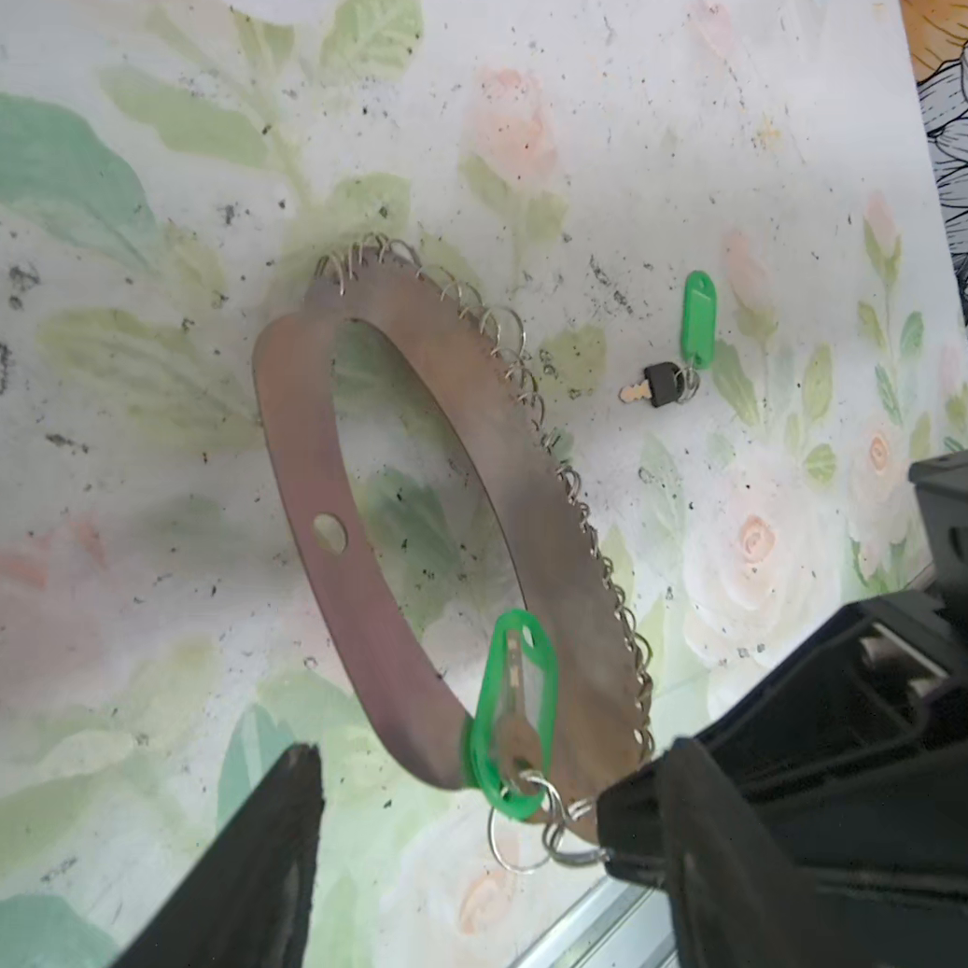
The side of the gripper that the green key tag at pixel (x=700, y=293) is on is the right.
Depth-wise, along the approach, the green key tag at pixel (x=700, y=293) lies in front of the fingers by 25 cm.
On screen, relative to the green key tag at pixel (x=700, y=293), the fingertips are lower.
